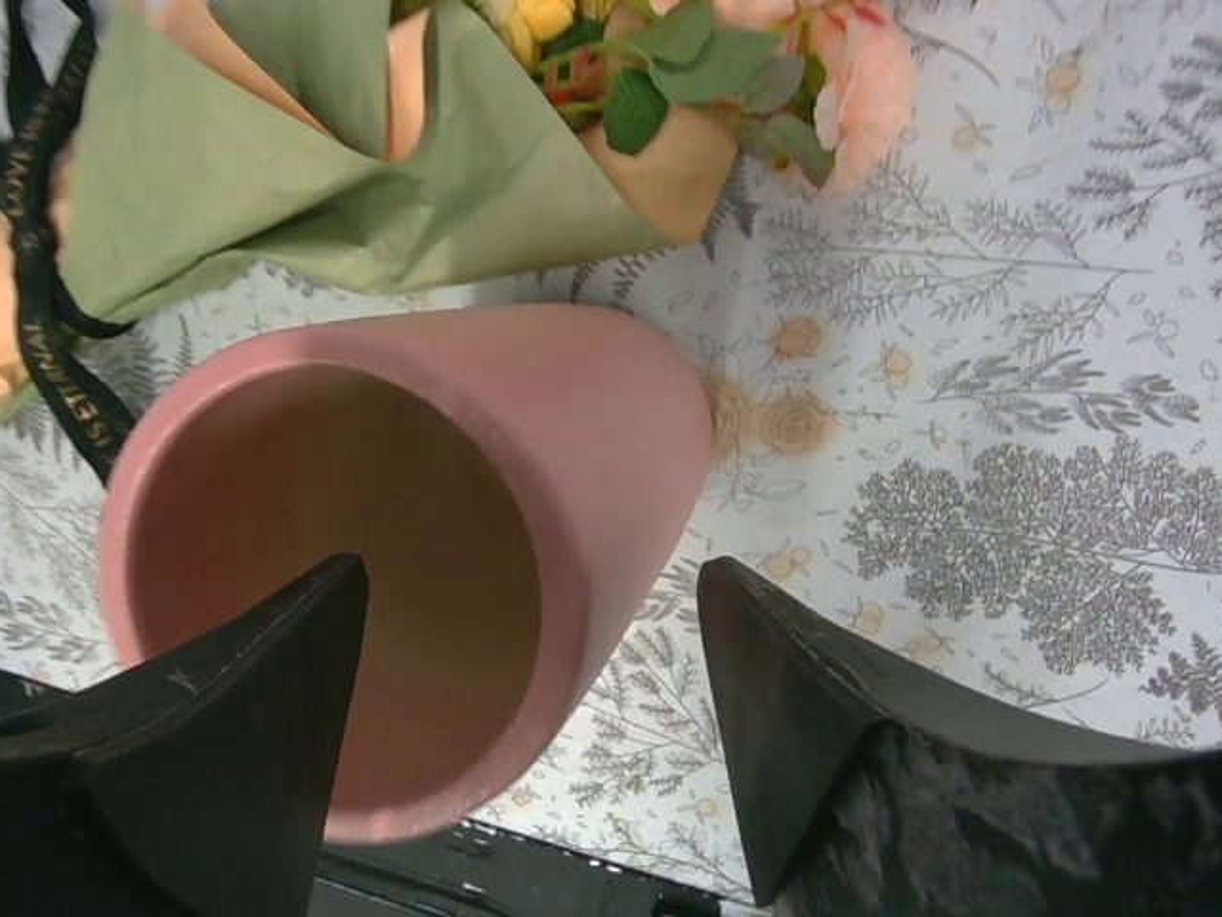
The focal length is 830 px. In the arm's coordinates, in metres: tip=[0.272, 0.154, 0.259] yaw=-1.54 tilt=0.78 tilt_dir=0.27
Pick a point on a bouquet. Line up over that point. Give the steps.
Bouquet: at (327, 138)
Going straight down, the gripper lands at: (655, 442)
Gap right in the image ~ -0.120 m
Gap up in the image ~ 0.125 m
Image right, in the arm's axes = (cos(yaw), sin(yaw)) = (cos(-1.54), sin(-1.54)) = (0.031, -1.000)
Image up, in the arm's axes = (-sin(yaw), cos(yaw)) = (1.000, 0.031)
Move = gap right * image right + gap up * image up = -0.120 * (0.031, -1.000) + 0.125 * (1.000, 0.031) = (0.121, 0.124) m
Target = tip + move = (0.272, 0.154) + (0.121, 0.124) = (0.393, 0.278) m
Length of the move = sqrt(0.121**2 + 0.124**2) = 0.173 m
Lined up to begin with (within 0.02 m)? 0.173 >= 0.02, so no
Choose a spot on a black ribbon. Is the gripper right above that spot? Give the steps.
Black ribbon: at (12, 163)
Going straight down, the gripper lands at: (655, 442)
Gap right in the image ~ -0.292 m
Gap up in the image ~ 0.131 m
Image right, in the arm's axes = (cos(yaw), sin(yaw)) = (cos(-1.54), sin(-1.54)) = (0.031, -1.000)
Image up, in the arm's axes = (-sin(yaw), cos(yaw)) = (1.000, 0.031)
Move = gap right * image right + gap up * image up = -0.292 * (0.031, -1.000) + 0.131 * (1.000, 0.031) = (0.122, 0.296) m
Target = tip + move = (0.272, 0.154) + (0.122, 0.296) = (0.394, 0.450) m
Length of the move = sqrt(0.122**2 + 0.296**2) = 0.320 m
Lined up (within 0.02 m)? 0.320 >= 0.02, so no
